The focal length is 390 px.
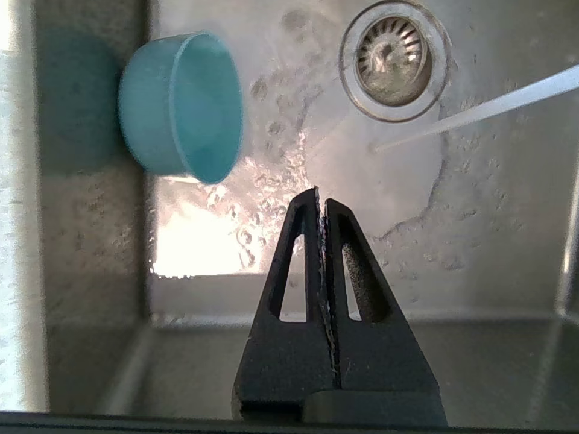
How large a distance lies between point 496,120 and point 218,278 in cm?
28.9

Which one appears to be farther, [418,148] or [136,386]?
[418,148]

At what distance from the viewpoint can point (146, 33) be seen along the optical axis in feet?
0.977

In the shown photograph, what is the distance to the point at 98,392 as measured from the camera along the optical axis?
0.221 m

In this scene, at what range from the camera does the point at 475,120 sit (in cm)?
35.5

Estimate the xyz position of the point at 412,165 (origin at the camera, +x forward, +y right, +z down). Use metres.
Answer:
(0.351, 0.109, -0.046)

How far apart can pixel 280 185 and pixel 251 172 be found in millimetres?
26

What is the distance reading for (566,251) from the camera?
1.269ft

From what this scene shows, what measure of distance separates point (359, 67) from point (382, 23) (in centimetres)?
3.8

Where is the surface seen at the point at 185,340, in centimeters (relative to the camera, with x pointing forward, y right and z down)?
(31.2, -8.4, 10.0)

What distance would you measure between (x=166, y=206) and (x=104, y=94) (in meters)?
0.110

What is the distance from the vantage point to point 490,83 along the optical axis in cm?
35.8

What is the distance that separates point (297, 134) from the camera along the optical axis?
330 millimetres

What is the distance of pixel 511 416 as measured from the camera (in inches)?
10.00

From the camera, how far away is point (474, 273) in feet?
1.209

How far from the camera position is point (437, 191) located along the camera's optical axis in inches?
14.03

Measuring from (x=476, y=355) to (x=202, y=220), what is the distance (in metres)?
0.249

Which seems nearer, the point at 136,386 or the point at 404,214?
the point at 136,386

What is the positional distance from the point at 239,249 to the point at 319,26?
0.653 feet

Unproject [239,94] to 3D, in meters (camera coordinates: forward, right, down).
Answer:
(0.306, -0.040, -0.095)
